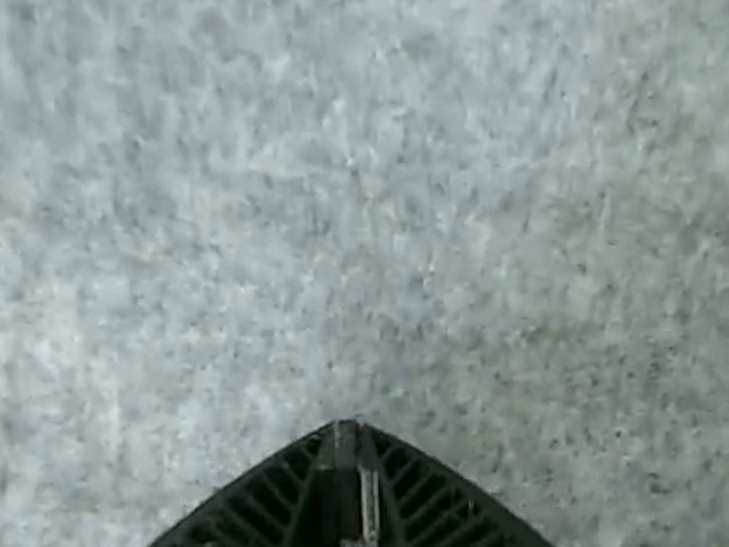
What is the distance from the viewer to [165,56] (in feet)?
0.39

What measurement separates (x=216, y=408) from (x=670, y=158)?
0.255 ft

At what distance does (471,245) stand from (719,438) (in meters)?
0.05

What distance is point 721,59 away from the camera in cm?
11.4

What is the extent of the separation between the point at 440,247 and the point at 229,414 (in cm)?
4.1

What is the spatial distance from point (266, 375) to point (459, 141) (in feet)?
0.15

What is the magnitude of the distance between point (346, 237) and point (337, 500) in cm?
3.9

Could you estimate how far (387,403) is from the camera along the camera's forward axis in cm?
12.1

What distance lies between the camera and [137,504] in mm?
124

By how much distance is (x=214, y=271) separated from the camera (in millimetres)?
121

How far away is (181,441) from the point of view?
0.403 feet

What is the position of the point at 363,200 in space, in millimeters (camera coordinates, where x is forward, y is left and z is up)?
(119, 0, 11)

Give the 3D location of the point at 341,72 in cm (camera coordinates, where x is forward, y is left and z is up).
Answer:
(11.8, 0.3, 2.9)

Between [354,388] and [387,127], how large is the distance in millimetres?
40

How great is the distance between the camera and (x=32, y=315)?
12.3 centimetres

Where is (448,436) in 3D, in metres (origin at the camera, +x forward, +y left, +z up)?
(0.120, -0.013, -0.025)

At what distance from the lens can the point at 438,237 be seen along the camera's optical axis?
4.66 inches

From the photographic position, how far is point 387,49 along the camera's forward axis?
11.7 cm
